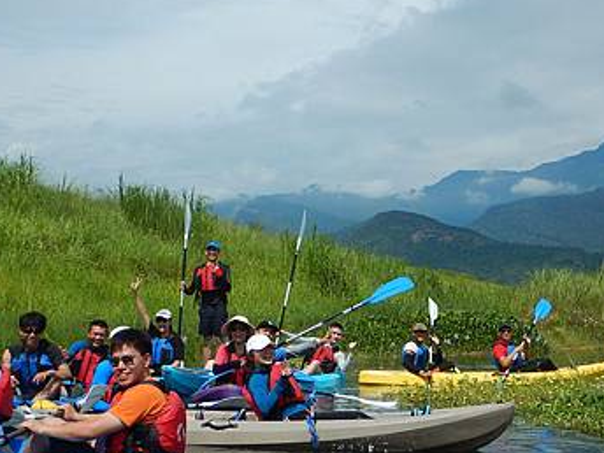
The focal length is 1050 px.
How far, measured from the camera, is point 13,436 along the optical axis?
9.85 metres

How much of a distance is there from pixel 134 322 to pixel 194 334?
136 cm

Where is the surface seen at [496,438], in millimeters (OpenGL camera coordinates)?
(2391, -2608, -12926)

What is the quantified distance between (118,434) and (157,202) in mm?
27086

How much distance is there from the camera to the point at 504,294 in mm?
36316

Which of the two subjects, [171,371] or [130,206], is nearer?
[171,371]

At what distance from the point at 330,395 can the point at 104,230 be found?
1953 cm

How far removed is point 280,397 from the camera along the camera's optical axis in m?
13.0

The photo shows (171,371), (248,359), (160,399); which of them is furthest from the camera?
(171,371)

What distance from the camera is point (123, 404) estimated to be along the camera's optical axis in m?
9.15

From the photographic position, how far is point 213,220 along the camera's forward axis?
1449 inches

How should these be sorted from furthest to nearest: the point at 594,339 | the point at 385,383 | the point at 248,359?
the point at 594,339
the point at 385,383
the point at 248,359

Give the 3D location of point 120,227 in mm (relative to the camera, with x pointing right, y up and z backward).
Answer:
(-5771, -29, -33334)

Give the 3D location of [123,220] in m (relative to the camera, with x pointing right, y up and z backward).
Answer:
(-5.86, 0.20, -34.49)

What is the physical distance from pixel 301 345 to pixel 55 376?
10180 mm

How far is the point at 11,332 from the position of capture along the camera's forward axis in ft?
56.1

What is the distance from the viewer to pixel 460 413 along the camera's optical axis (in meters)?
12.5

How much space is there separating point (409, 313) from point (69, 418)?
22.2 m

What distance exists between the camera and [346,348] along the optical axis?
27.5 metres

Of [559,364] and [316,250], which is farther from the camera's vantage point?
[316,250]

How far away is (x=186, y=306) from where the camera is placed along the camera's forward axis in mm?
26394

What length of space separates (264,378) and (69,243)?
57.7 ft
